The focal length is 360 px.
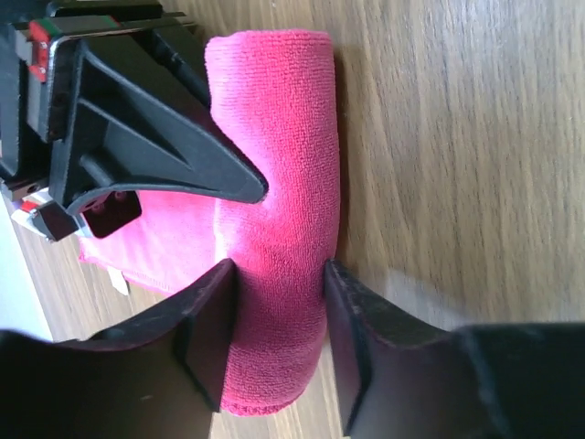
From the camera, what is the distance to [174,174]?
0.491 ft

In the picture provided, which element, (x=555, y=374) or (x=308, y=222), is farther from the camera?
(x=308, y=222)

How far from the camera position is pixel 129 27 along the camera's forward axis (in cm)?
13.8

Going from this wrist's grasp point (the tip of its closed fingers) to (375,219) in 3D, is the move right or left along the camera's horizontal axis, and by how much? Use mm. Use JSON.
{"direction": "right", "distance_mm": 39}

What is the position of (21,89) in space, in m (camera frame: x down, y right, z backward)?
(-0.053, -0.107, -0.139)

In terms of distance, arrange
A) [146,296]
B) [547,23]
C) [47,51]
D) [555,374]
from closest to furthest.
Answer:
[555,374]
[547,23]
[47,51]
[146,296]

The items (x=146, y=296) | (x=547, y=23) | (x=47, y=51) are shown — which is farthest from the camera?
(x=146, y=296)

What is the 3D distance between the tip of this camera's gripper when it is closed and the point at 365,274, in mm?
38

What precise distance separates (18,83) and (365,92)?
0.133 meters

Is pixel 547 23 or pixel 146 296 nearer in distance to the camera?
pixel 547 23

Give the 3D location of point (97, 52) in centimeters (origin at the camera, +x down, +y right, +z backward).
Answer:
(-6.1, -7.0, -12.5)

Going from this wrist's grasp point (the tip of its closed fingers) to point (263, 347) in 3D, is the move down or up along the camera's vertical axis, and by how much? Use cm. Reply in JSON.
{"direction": "down", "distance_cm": 3.2}

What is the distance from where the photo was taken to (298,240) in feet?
0.451

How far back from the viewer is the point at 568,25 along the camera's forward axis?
0.095 meters

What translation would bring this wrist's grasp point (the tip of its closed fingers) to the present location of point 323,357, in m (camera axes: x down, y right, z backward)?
(0.054, 0.021, -0.040)

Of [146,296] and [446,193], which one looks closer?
[446,193]

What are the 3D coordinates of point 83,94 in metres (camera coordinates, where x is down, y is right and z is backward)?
(-0.050, -0.082, -0.137)

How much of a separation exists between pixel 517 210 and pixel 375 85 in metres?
0.066

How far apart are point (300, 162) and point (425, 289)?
0.071m

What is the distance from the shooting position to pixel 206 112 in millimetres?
135

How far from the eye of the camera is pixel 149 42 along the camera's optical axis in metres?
0.146

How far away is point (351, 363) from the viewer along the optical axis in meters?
0.093

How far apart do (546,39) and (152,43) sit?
0.460ft

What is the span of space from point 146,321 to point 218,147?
70 millimetres

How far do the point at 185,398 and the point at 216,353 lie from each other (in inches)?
1.23

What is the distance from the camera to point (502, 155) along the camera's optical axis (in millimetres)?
113

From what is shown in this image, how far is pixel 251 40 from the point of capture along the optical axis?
0.389 feet
